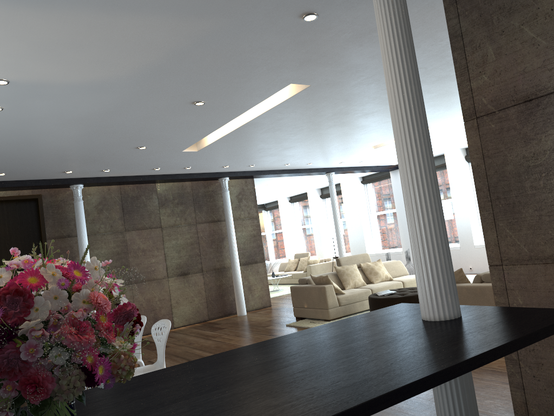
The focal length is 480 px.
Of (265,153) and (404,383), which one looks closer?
(404,383)

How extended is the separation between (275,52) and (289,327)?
16.0 ft

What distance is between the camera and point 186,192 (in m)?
9.94

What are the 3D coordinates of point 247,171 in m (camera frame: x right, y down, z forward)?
(-0.63, -0.77, 10.31)

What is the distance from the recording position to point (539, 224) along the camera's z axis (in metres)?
2.98

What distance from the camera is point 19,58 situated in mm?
3545

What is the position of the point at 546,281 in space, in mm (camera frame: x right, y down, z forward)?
(1667, 454, 2972)

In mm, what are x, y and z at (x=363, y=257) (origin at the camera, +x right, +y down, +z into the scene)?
(1671, 953, 9232)

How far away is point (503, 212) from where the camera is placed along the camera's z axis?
10.4 feet

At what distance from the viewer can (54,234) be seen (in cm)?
848

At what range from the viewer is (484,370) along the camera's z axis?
4.28 metres

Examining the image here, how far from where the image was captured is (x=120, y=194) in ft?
30.2

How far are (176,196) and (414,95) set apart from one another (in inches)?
317

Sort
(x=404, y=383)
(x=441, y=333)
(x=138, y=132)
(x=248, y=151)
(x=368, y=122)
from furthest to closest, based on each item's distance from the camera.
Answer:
(x=248, y=151) → (x=368, y=122) → (x=138, y=132) → (x=441, y=333) → (x=404, y=383)

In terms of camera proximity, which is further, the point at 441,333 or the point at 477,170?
the point at 477,170

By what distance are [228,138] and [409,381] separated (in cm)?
596

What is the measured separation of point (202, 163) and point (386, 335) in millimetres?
7104

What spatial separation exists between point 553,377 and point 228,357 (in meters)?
2.19

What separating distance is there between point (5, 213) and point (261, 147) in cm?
459

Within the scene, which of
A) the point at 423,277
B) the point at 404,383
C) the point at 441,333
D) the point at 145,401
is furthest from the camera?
the point at 423,277

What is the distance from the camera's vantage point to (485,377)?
13.4ft

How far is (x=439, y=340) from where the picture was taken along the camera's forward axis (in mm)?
1798

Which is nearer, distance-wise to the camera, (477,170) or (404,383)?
(404,383)
